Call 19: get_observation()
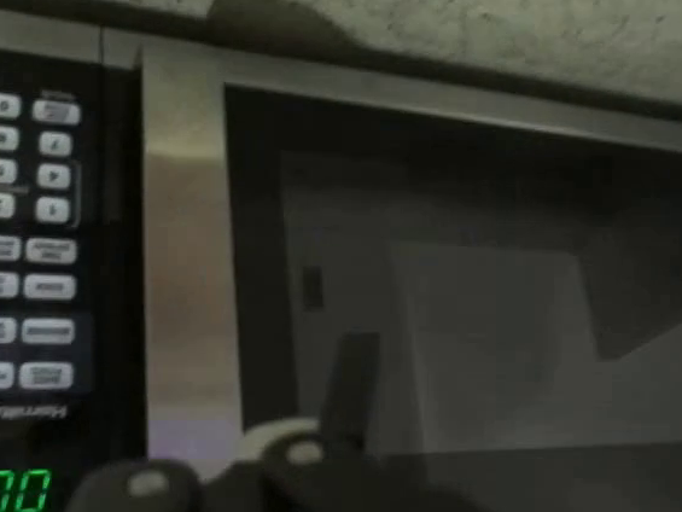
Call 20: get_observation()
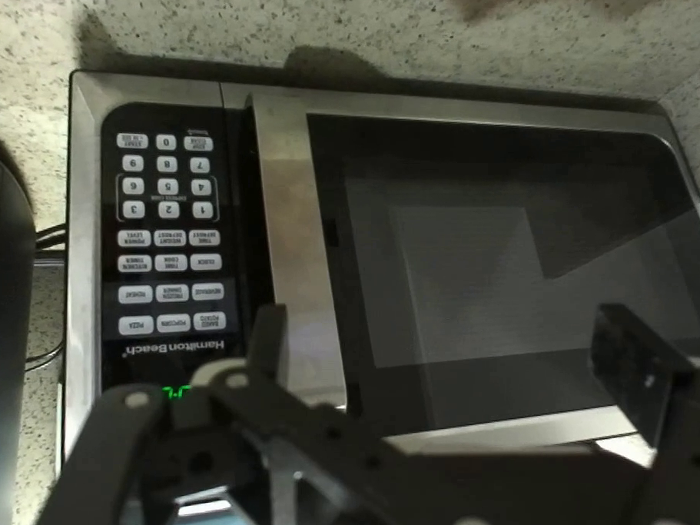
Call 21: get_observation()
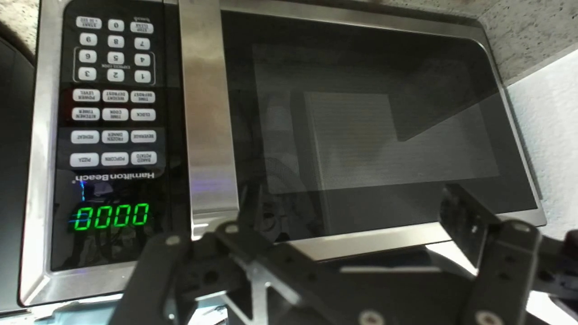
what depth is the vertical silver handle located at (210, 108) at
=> 23.1cm.
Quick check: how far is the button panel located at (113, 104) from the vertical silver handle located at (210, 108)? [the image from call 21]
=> 7.9cm.
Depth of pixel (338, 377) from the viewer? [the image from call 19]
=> 13.8cm.
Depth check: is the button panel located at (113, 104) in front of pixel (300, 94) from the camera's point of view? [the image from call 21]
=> Yes.
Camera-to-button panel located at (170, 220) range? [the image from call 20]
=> 31.9cm.
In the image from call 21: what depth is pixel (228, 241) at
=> 10.7cm.
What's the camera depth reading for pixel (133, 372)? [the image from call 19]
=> 34.5cm.
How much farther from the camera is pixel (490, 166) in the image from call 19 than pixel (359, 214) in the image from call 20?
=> 9.5cm.
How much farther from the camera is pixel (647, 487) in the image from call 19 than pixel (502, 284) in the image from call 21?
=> 31.0cm.
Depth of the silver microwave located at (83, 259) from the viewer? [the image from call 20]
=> 29.8cm.
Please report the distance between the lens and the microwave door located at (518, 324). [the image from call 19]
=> 41.3cm.
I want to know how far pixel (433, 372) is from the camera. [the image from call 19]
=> 38.4cm.
